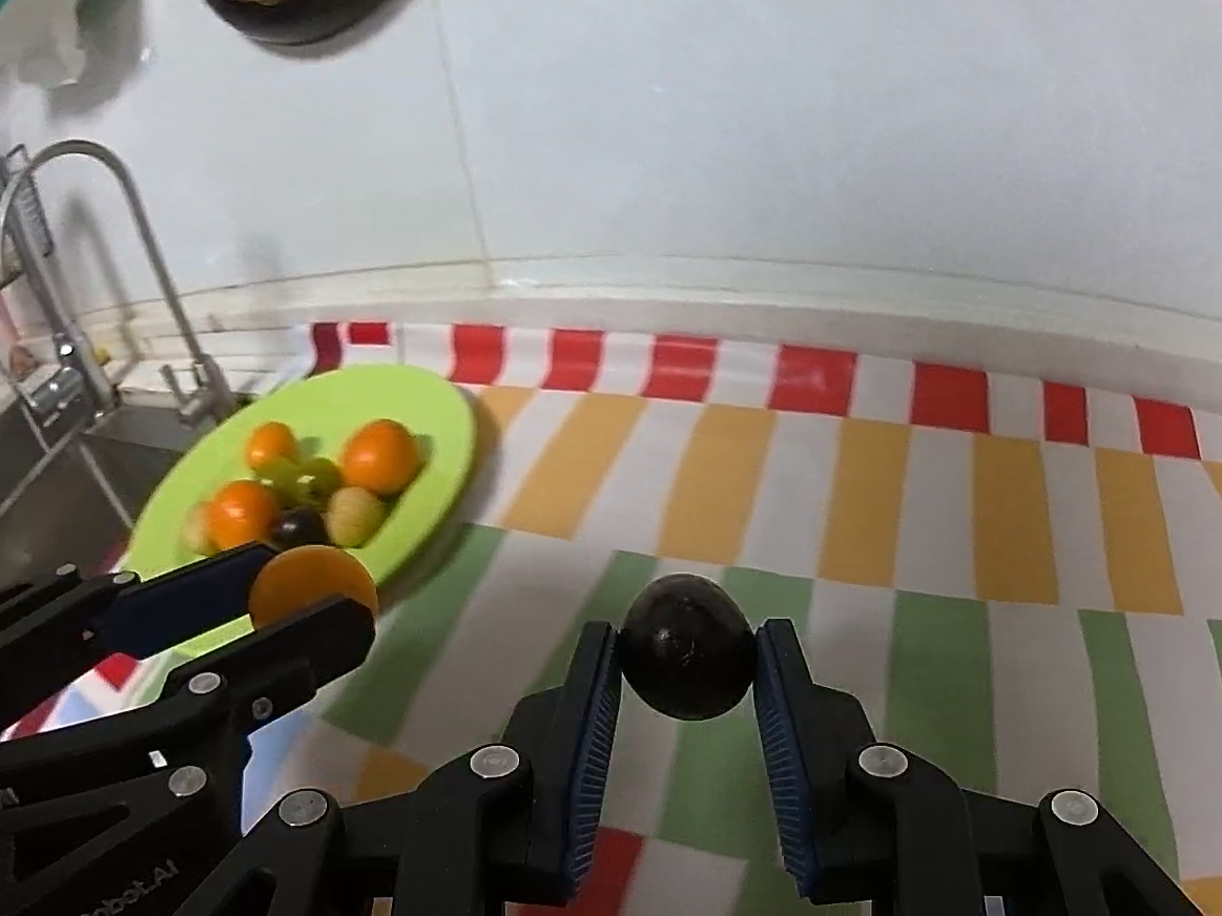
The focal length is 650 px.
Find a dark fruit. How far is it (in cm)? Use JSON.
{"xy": [685, 641], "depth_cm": 11.0}
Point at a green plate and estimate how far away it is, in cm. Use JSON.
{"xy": [323, 409], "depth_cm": 35.6}
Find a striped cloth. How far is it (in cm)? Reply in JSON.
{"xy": [1140, 603], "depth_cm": 21.8}
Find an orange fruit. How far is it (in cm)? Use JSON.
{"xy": [381, 456], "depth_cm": 27.9}
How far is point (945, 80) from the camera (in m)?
0.250
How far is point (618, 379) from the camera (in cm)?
36.7
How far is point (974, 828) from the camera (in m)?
0.067
